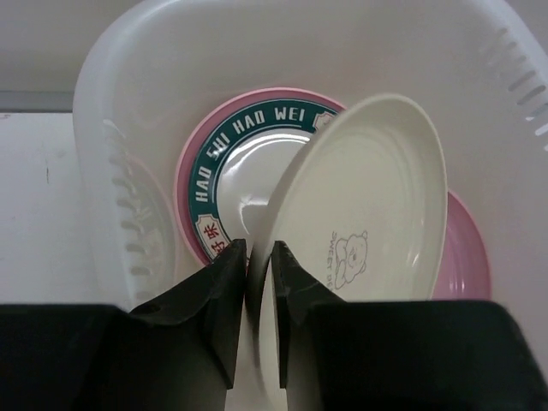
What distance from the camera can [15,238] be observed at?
11.61 inches

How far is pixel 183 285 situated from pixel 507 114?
0.250m

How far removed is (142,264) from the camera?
0.554 feet

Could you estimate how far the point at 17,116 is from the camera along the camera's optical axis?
329 mm

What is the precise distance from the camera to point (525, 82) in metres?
0.217

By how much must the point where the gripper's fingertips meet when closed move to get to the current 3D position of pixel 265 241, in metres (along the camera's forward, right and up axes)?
(-0.001, 0.001, 0.002)

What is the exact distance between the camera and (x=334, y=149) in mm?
175

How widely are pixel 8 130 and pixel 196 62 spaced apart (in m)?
0.220

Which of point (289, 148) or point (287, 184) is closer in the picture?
point (287, 184)

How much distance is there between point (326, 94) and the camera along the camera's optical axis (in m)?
0.319

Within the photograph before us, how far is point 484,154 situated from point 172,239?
250 millimetres

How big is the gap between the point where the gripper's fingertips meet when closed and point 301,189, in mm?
35

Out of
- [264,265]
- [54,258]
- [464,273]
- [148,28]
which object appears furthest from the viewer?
[54,258]

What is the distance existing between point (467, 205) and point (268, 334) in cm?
21.0

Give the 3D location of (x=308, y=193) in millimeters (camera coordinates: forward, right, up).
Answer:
(168, 16, 9)

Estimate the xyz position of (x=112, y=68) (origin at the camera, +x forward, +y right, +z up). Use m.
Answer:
(0.189, -0.093, 0.081)

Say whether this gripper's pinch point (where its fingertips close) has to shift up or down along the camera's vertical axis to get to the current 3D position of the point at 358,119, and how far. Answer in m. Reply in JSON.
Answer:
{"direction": "up", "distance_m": 0.065}

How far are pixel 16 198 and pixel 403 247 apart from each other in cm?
33.9

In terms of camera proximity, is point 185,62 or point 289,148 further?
point 289,148

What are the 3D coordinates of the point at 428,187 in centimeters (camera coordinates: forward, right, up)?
(23.8, 10.9, 1.6)

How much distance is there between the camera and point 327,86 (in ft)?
1.025

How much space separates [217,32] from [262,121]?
86 mm

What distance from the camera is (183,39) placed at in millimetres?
224

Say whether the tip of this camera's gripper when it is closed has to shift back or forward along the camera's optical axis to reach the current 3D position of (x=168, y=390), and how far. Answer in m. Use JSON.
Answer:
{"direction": "back", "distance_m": 0.100}

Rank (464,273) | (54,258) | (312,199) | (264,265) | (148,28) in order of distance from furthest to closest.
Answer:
(54,258) > (464,273) > (148,28) > (312,199) > (264,265)

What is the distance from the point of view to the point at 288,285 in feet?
0.298

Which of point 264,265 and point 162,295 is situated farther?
point 264,265
